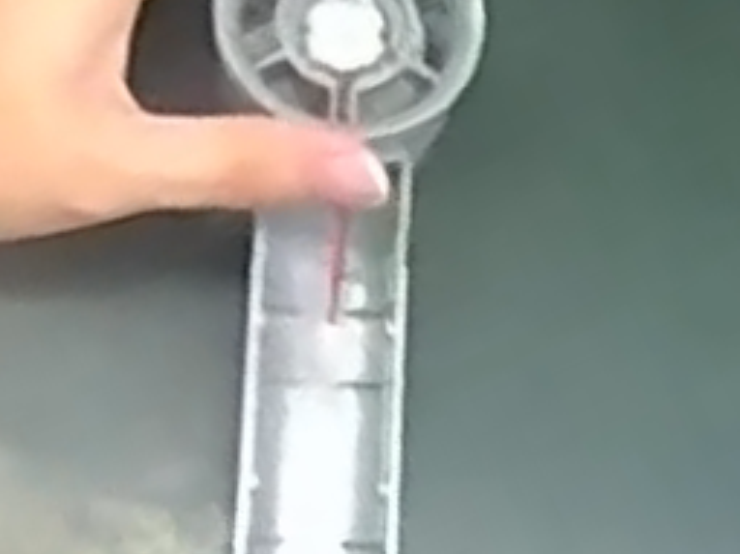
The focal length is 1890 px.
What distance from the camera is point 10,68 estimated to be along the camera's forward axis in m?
0.39

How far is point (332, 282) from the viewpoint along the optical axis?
415 mm

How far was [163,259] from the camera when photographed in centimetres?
44.6

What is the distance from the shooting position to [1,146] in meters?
0.39

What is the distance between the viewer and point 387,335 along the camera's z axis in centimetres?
41.6

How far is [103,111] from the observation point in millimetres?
393

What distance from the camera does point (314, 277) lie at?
41.4 centimetres

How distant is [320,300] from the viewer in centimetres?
41.5
